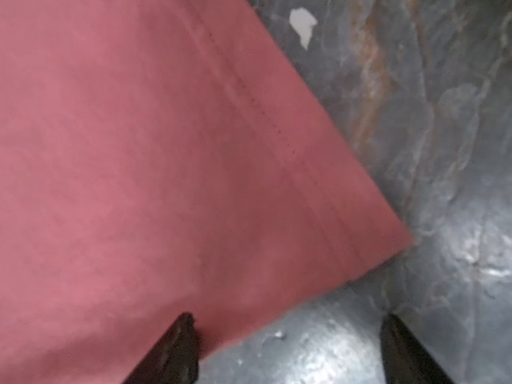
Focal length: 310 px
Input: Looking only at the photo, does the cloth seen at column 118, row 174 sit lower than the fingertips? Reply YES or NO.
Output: NO
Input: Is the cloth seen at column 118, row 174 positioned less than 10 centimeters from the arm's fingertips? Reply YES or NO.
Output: YES
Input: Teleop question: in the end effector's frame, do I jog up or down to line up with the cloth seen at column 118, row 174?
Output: up
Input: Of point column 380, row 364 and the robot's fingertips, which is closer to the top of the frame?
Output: the robot's fingertips
